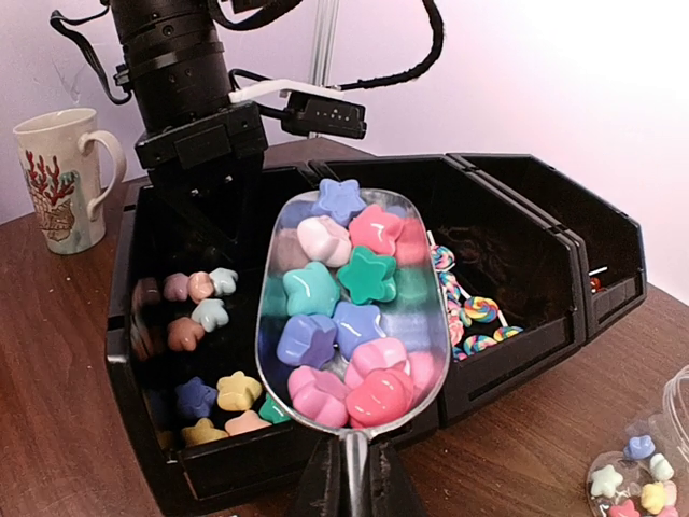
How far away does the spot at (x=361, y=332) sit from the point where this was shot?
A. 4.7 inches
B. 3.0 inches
A.

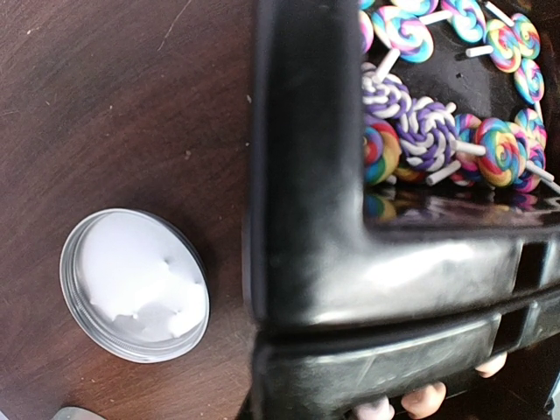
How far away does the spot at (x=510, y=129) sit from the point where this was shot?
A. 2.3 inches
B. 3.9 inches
B.

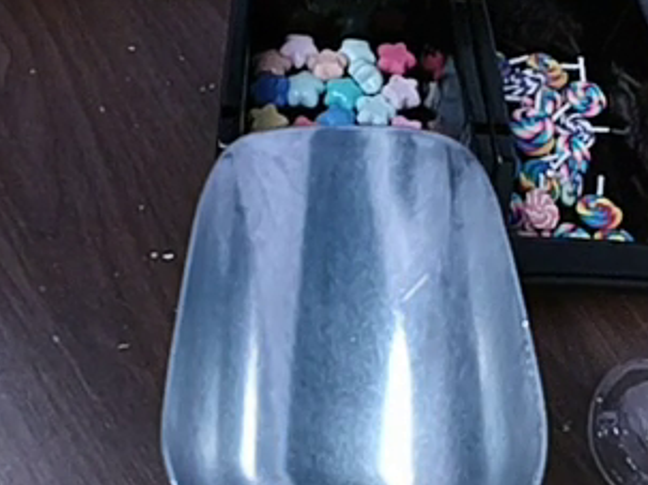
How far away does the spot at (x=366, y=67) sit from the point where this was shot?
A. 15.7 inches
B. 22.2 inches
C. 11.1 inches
A.

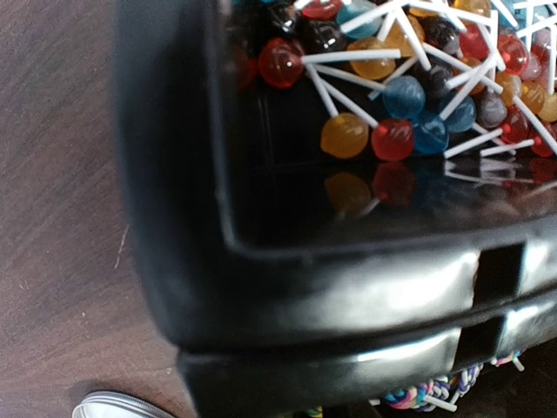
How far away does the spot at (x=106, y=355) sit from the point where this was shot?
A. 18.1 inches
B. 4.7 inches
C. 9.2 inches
B.

